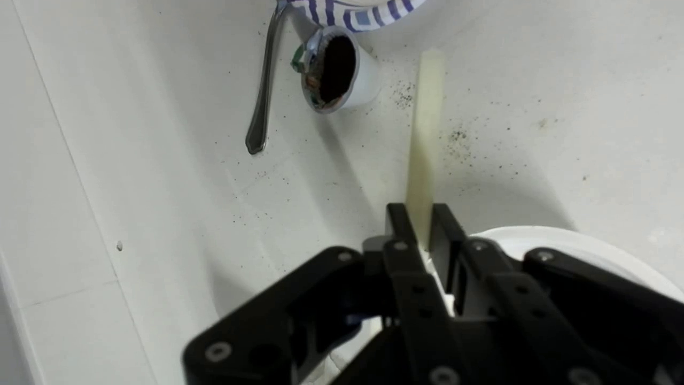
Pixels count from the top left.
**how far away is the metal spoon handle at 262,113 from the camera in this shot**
13.6 inches

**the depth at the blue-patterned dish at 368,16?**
9.6 inches

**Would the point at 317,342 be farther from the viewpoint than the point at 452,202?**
no

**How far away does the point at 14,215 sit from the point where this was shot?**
17.6 inches

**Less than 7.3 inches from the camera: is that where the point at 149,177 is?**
no

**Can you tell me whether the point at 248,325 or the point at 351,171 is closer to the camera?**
the point at 248,325

